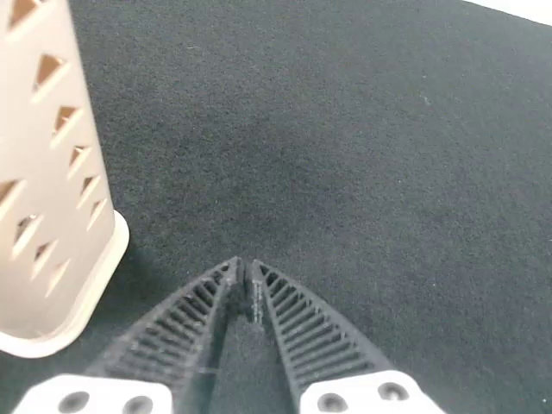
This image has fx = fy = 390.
What's the distance to the surface at (544, 310) from the camera position? Give it in cm.
Answer: 23.2 cm.
In this picture, how far from the camera is the surface at (153, 186)? Give it in cm.
Answer: 21.8 cm.
Is the surface at (235, 129) or the surface at (111, 290) the nearer one?
Answer: The surface at (111, 290).
Range to the surface at (442, 262)? Give it in cm.
Answer: 23.4 cm.
quick check: the surface at (197, 184) or the surface at (167, 331) closer to cam?
Answer: The surface at (167, 331).
